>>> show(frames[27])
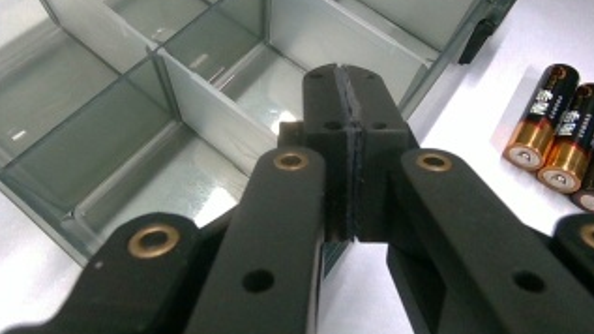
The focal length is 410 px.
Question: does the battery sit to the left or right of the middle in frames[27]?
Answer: Right

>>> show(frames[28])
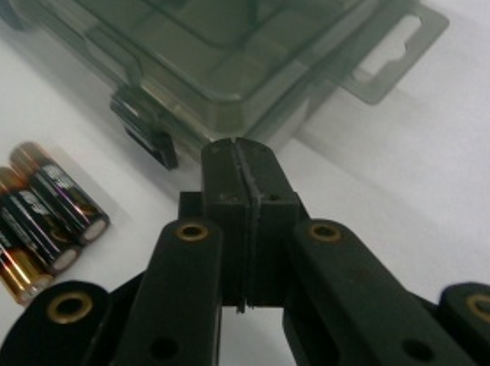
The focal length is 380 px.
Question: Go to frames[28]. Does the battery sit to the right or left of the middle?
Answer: Left

